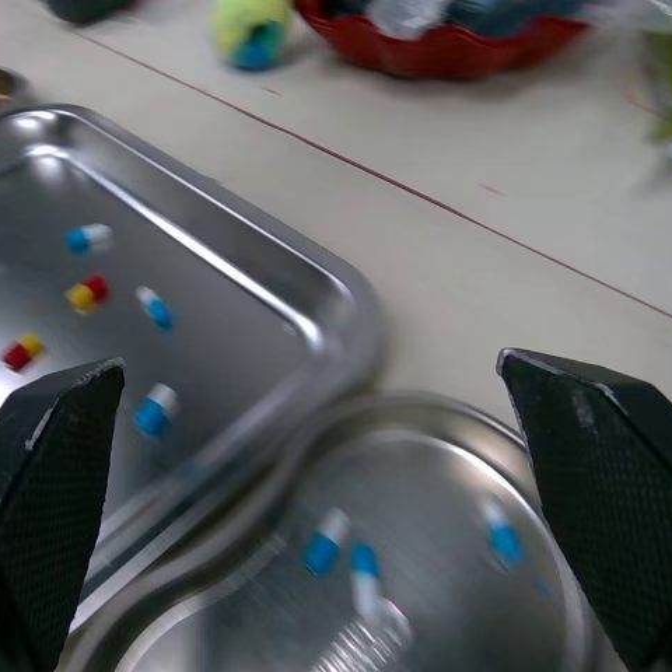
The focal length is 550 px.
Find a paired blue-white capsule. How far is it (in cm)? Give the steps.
Position in the image: (157, 409)
Edges: (143, 432), (171, 389)
Span in the image = √((171 - 143)² + (432 - 389)²) = 51 px
True span ≈ 2.2 cm
Distance = focal length × true span / span in the image = 550 × 2.2 / 51 = 23.7 cm
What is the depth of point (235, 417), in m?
0.220
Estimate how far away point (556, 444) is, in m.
0.084
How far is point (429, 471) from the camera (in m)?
0.193
